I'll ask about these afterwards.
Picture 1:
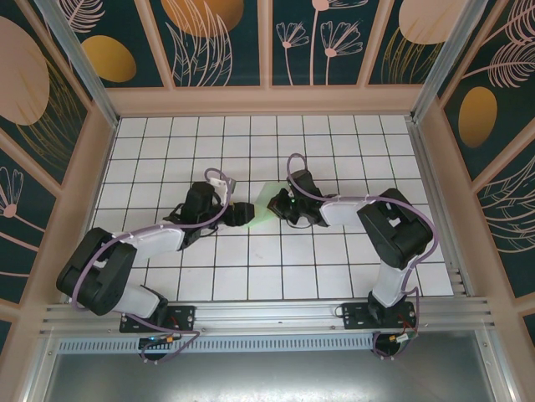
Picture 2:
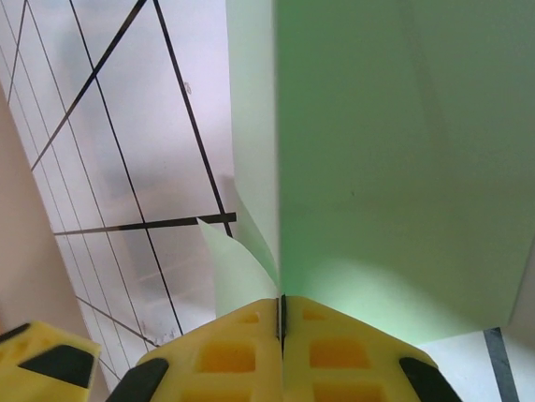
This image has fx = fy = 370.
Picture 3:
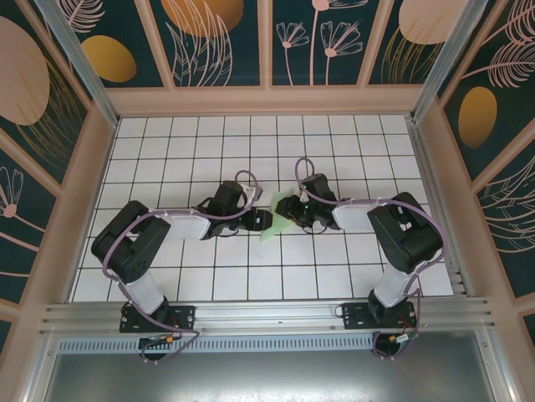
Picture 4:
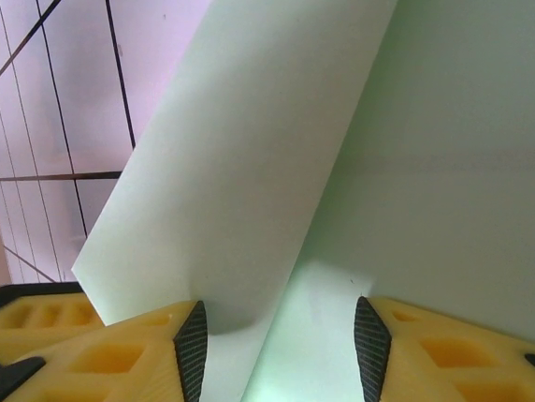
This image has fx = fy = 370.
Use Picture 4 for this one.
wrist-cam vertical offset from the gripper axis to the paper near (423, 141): Up 46 mm.
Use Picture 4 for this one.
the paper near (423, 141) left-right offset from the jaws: Right 29 mm.
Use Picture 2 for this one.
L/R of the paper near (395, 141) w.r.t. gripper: Right.
